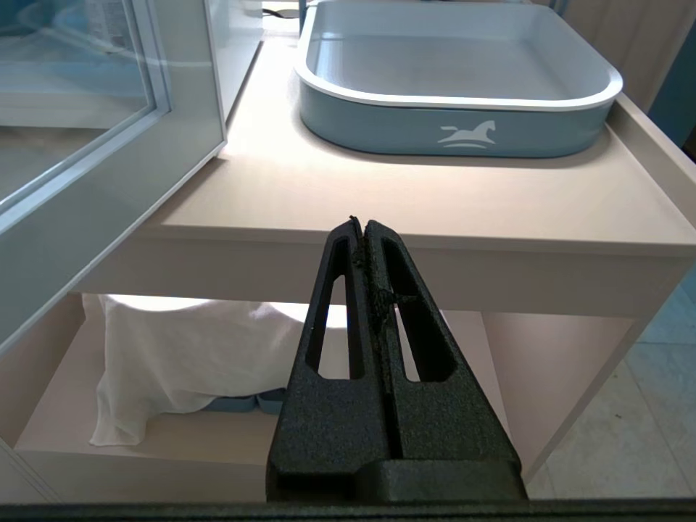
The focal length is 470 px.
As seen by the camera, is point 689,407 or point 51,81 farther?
point 689,407

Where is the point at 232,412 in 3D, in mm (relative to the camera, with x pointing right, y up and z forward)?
(-197, -256, 788)

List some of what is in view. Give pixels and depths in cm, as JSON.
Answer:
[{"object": "blue-grey tray", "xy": [460, 130], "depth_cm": 46.0}]

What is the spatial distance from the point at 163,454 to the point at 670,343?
1.44m

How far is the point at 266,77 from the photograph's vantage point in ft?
1.99

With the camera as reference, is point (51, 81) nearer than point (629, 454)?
Yes

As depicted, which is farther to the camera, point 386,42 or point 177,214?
point 386,42

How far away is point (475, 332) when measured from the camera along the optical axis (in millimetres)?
950

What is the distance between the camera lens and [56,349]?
0.83 metres

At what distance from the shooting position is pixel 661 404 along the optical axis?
1303mm

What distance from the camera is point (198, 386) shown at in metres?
0.73

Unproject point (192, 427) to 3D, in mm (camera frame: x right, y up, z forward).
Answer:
(-259, -276, 769)

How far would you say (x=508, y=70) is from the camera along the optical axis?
0.64 meters

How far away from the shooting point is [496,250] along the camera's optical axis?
39.9 cm

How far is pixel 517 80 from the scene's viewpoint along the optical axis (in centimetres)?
61.5

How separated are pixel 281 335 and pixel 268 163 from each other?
0.895 ft

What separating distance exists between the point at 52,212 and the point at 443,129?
1.116 ft

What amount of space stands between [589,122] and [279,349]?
46.1cm
